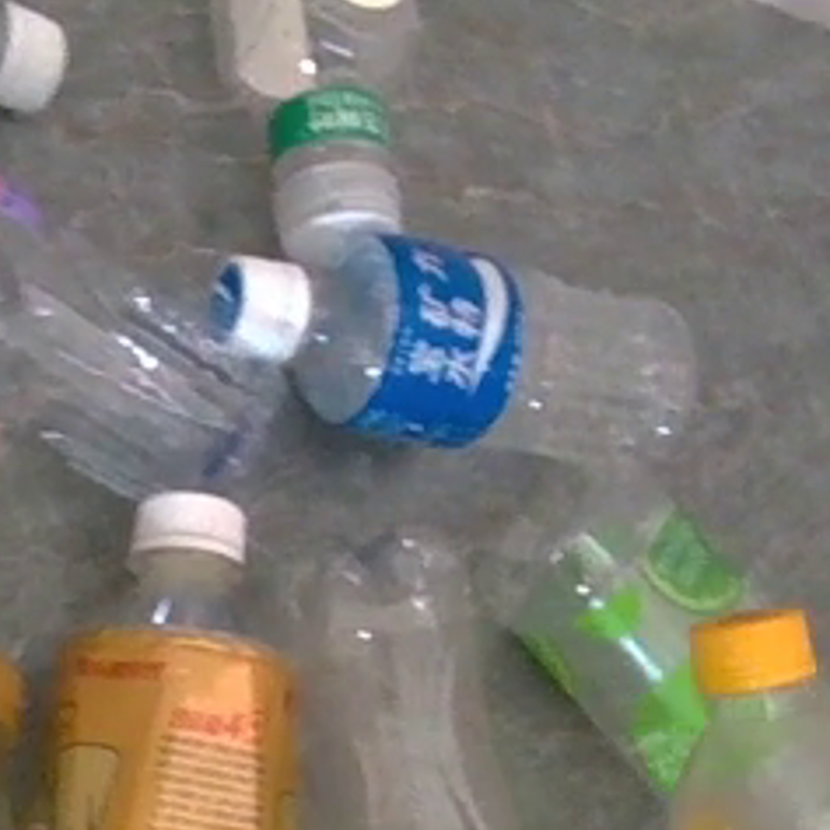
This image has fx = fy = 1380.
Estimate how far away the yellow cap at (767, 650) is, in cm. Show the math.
True span: about 3.0 cm
Edge pixels: (696, 659), (811, 645)
Span in pixels = sqrt((811 - 696)^2 + (659 - 645)^2) = 116 px
Distance = focal length * true span / span in pixels = 1380 * 3.0 / 116 = 35.7 cm
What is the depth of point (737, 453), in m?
0.547
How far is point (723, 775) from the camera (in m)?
0.357
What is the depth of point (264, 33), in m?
0.464
